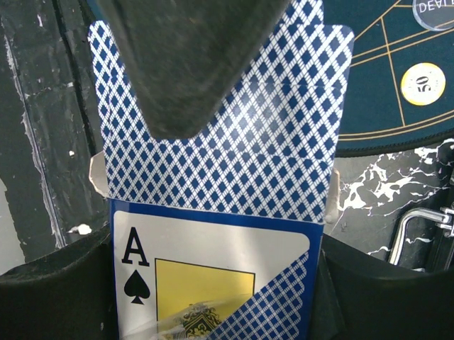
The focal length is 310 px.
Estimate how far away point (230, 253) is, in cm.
8.7
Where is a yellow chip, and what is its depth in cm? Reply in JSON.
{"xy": [423, 79], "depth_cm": 29.6}
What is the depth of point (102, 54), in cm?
8.2
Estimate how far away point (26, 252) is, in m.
0.372
